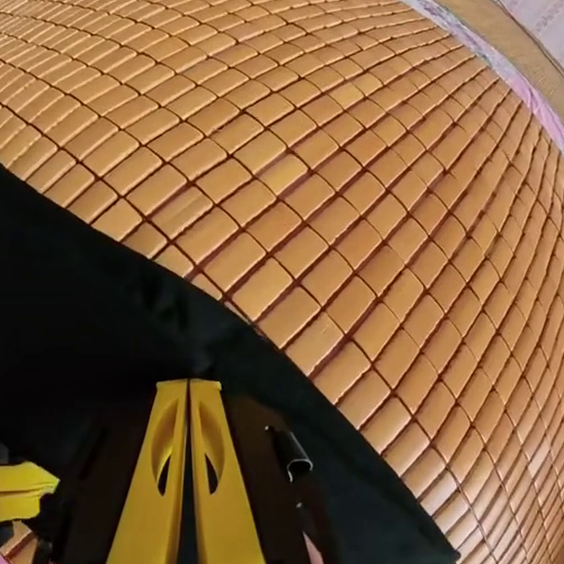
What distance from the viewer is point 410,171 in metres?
0.297

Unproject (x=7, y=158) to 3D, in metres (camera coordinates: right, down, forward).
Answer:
(-0.208, -0.123, 0.194)

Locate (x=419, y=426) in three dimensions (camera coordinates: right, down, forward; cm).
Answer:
(11.1, 9.9, 22.0)

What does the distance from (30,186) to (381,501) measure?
343mm

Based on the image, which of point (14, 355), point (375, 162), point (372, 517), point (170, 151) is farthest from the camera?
point (375, 162)

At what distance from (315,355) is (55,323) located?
0.169 m

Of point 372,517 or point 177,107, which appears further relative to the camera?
point 177,107

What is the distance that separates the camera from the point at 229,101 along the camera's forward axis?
262mm

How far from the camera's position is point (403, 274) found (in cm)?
25.5

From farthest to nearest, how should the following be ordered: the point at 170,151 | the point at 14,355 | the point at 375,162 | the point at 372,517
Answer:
the point at 375,162
the point at 170,151
the point at 372,517
the point at 14,355

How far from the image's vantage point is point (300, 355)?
207 mm

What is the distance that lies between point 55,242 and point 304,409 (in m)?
0.196

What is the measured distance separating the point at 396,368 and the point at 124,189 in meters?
0.232

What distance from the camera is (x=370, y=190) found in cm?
27.3

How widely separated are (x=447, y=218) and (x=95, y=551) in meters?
0.341

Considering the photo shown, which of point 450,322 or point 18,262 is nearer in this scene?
point 18,262

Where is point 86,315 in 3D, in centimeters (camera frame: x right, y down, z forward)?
(-11.6, 1.5, 16.5)

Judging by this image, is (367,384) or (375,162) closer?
(367,384)

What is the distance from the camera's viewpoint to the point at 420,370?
0.234 m

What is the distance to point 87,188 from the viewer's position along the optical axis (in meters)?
0.202

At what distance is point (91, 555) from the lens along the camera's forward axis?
0.124 feet

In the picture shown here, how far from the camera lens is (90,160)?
0.208 metres

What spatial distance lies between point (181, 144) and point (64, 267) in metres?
0.129
